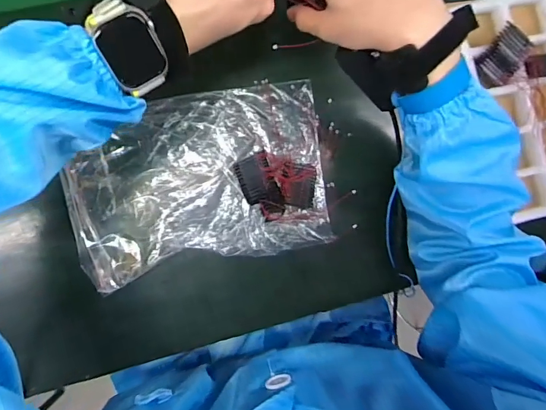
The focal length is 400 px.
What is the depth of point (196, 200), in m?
0.42
